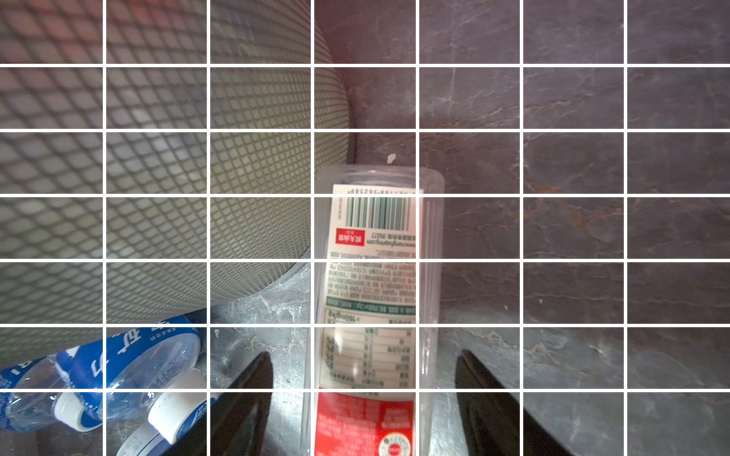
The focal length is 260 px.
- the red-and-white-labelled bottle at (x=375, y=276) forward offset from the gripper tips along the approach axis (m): 0.021
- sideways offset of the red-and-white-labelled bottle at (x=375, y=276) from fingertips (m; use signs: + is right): +0.007
